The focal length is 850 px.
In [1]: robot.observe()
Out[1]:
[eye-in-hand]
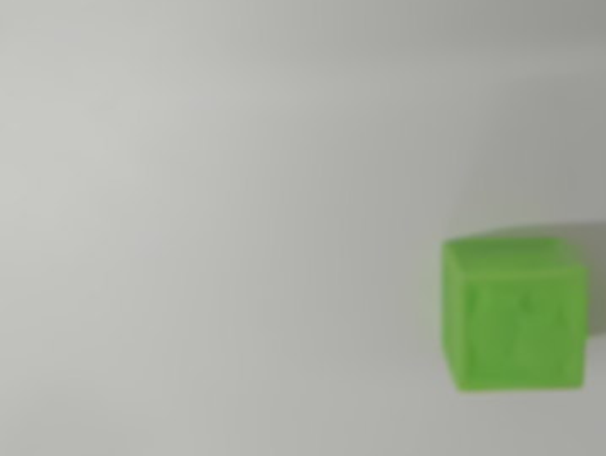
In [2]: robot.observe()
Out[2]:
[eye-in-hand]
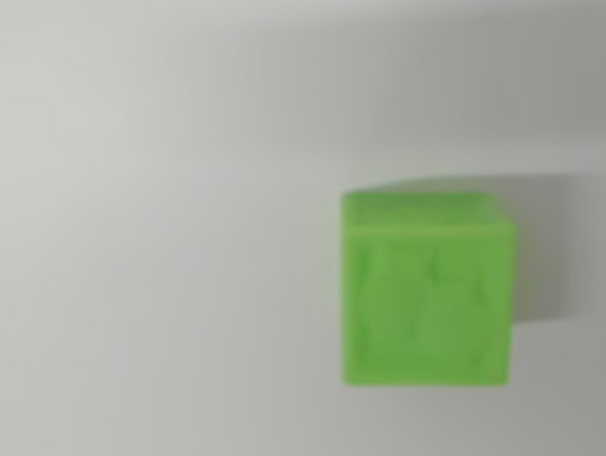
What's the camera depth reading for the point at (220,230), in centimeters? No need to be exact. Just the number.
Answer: 32
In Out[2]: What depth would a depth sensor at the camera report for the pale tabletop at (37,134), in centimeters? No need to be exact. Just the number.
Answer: 31
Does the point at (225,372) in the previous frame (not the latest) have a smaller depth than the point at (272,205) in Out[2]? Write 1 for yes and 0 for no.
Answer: 0
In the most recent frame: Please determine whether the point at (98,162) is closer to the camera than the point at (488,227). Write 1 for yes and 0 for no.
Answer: 0
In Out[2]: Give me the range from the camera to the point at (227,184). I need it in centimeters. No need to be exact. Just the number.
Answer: 31
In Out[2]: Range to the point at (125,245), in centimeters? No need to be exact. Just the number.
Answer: 32
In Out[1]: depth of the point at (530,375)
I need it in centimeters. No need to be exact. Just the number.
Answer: 36
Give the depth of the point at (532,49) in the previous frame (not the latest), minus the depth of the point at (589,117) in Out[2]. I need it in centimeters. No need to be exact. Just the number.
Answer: 7
